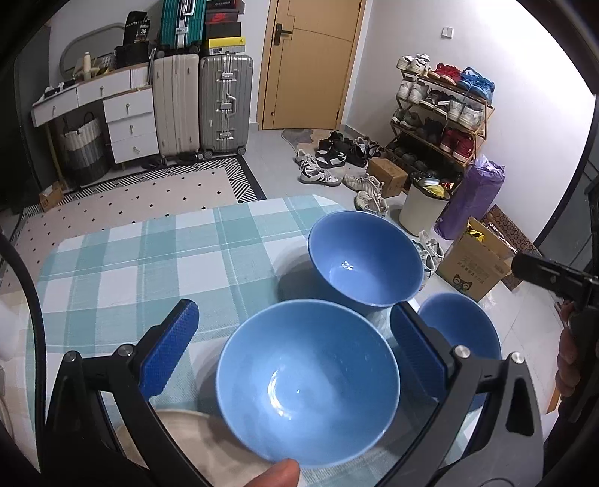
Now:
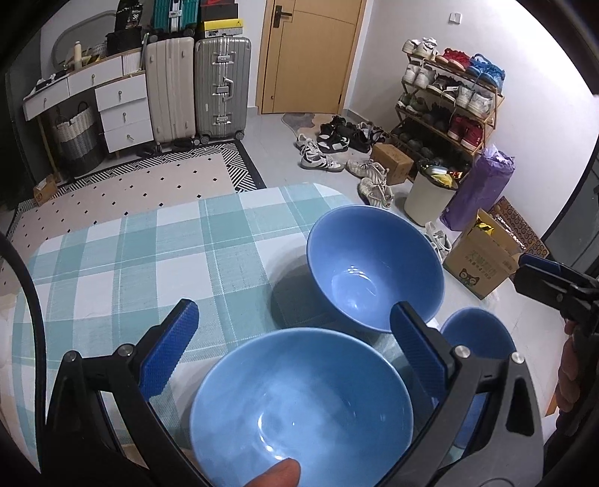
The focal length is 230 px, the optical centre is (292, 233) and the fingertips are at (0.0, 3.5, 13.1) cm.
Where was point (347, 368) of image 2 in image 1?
[343, 336]
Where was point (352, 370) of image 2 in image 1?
[347, 338]
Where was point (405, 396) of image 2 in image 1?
[395, 368]
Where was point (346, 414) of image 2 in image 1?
[343, 381]
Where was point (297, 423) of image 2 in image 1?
[301, 389]
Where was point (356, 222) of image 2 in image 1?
[350, 225]
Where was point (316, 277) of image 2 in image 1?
[318, 267]
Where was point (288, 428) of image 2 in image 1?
[294, 395]
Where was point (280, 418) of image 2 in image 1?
[287, 385]
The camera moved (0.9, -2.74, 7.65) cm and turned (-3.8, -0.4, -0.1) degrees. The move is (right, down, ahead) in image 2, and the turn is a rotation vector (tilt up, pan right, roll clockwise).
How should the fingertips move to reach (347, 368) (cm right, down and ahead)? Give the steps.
Match in image 1: (343, 336)
Lens distortion: too large to triangulate
Depth ~ 21.4 cm
Right of the camera ~ 6.1 cm
Down from the camera ~ 14.8 cm
Offset = (right, down, depth) - fingertips = (6.1, 14.8, 21.4) - (0.0, 3.5, 13.1) = (6.1, 11.3, 8.3) cm
Between the fingers? no
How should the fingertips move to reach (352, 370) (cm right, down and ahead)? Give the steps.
Match in image 1: (347, 338)
Lens distortion: too large to triangulate
Depth ~ 21.1 cm
Right of the camera ~ 6.6 cm
Down from the camera ~ 15.0 cm
Offset = (right, down, depth) - fingertips = (6.6, 15.0, 21.1) - (0.0, 3.5, 13.1) = (6.6, 11.5, 8.0) cm
Between the fingers? no
